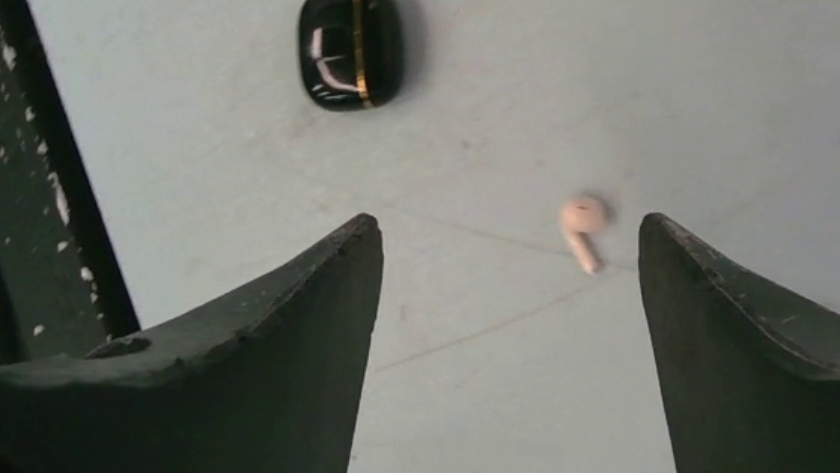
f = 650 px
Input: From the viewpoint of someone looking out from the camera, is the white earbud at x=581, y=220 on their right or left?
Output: right
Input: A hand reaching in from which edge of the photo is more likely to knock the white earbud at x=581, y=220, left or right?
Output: right
